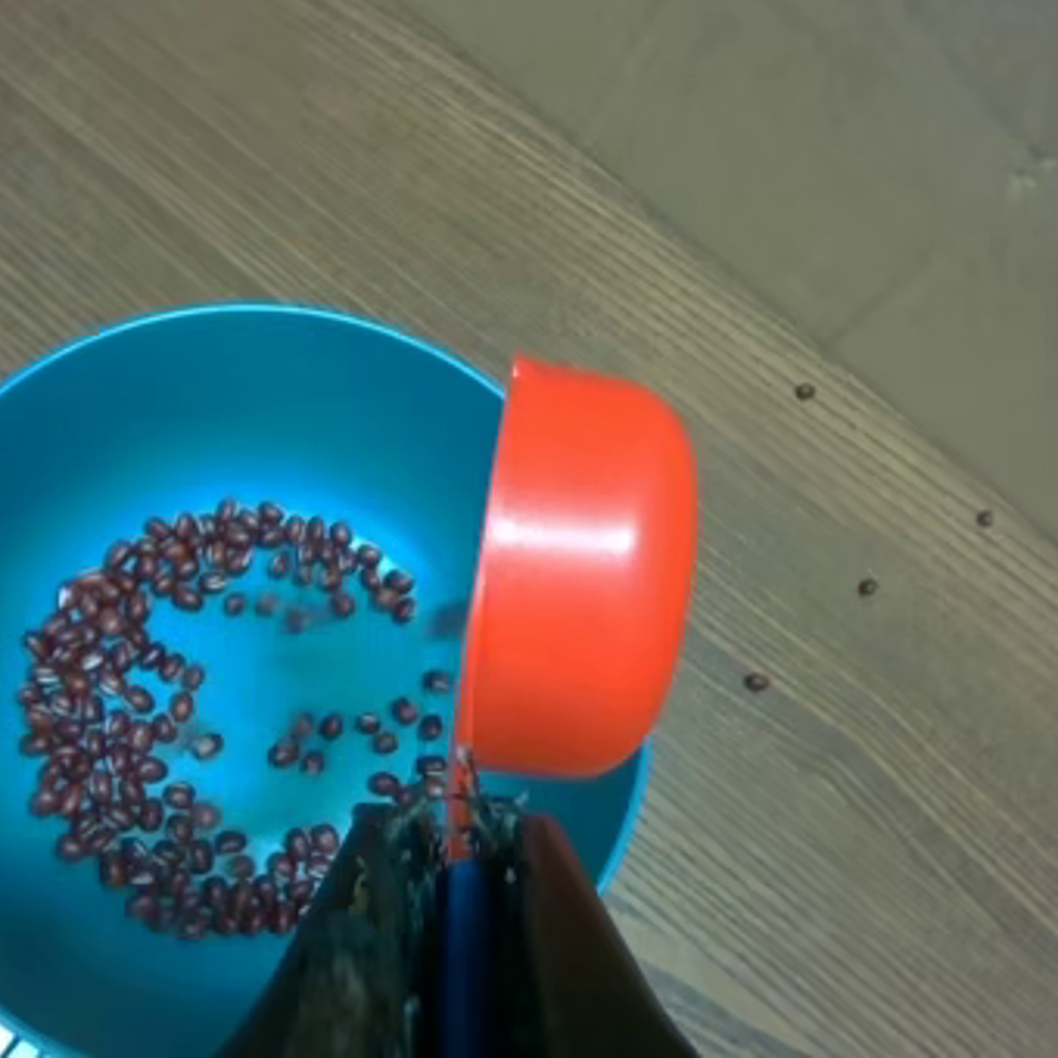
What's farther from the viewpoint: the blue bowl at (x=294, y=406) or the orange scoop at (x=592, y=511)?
The blue bowl

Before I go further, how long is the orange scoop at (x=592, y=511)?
0.05 m

